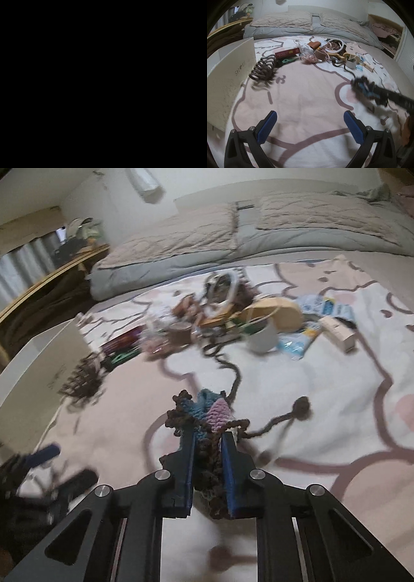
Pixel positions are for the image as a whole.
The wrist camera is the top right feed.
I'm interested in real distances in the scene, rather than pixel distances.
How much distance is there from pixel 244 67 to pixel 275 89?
0.149 meters

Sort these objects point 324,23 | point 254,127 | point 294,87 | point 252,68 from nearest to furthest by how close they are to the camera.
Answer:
point 254,127
point 294,87
point 252,68
point 324,23

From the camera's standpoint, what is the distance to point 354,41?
68.8cm

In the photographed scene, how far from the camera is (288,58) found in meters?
0.255

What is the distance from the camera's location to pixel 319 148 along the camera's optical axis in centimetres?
9.8

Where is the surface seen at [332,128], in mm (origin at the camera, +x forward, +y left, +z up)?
(124, -39, -70)

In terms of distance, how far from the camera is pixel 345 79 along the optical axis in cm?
21.8

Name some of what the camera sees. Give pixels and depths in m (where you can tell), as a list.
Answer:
- red box (287, 53): 0.241 m
- white ring (335, 44)
- small carton (368, 66): 0.267 m
- white box (229, 72)
- clear bag (307, 54)
- small white pot (350, 62): 0.254 m

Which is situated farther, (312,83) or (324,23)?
(324,23)

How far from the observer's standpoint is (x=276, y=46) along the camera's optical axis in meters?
0.369

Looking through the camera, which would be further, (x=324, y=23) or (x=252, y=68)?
(x=324, y=23)

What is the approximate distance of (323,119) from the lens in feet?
0.445

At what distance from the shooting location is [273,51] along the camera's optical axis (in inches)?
12.95

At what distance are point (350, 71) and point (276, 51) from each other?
0.325 m

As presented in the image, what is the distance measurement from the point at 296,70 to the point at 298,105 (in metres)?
0.119

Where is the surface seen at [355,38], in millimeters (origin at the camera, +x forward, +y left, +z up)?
(697, -554, 608)

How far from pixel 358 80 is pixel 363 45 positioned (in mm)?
823

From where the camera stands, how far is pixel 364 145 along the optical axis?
4.1 cm
